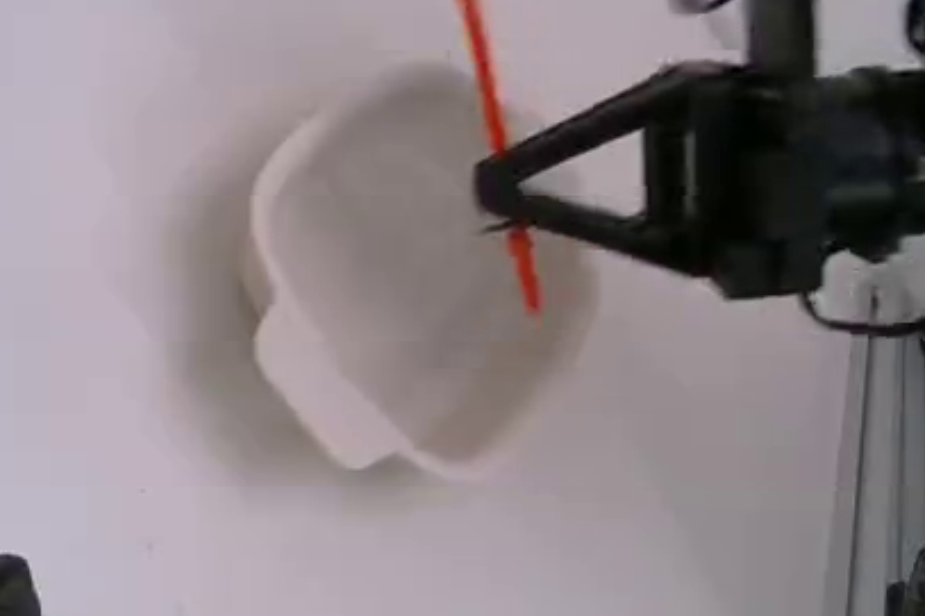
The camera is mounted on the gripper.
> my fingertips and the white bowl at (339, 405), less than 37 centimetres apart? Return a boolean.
True
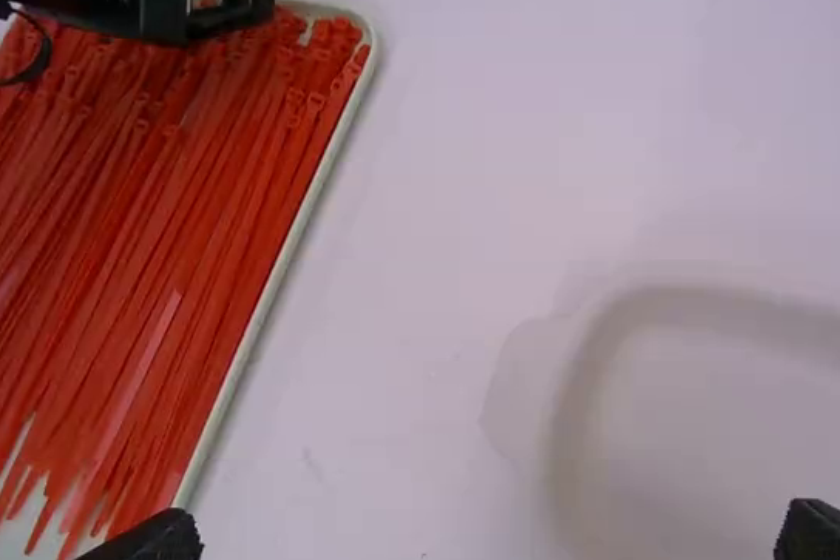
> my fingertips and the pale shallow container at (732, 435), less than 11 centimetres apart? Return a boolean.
False
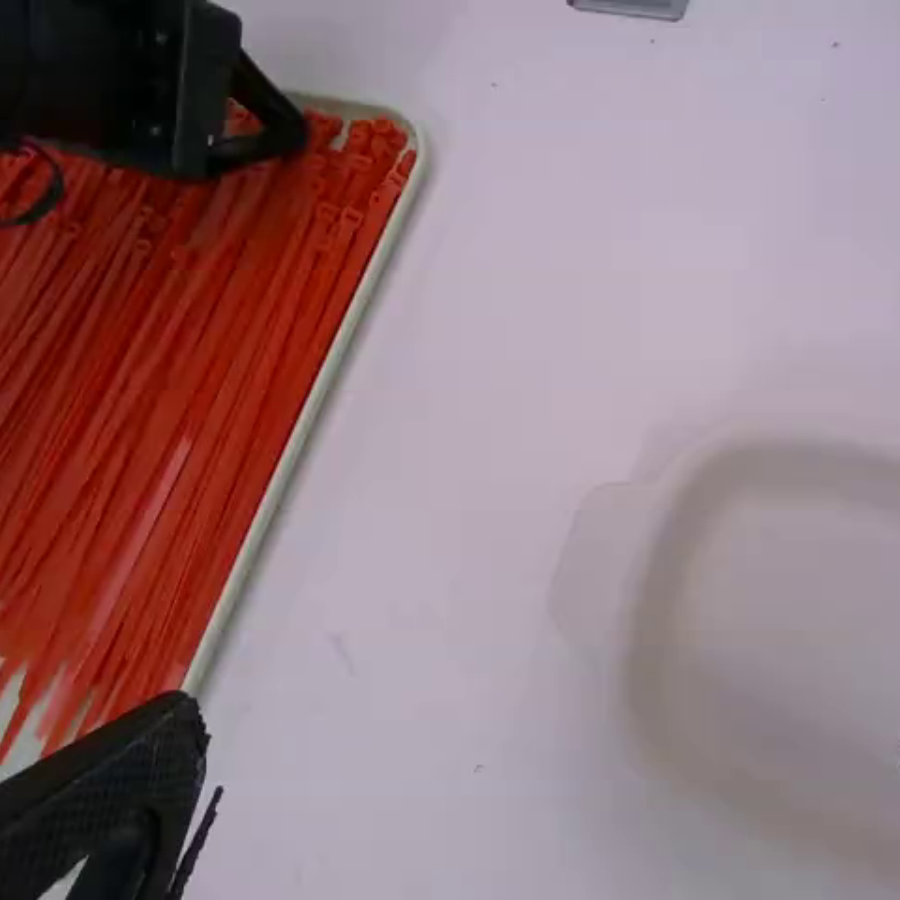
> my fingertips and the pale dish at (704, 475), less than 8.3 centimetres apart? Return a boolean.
False
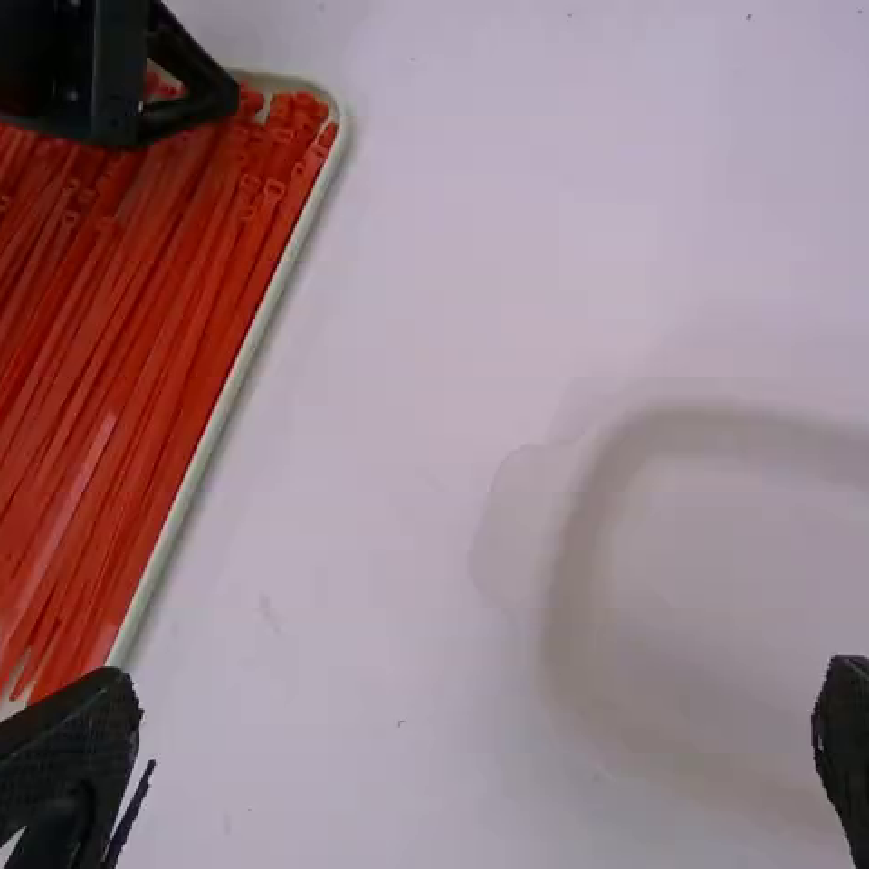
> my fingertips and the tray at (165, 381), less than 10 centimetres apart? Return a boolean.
False
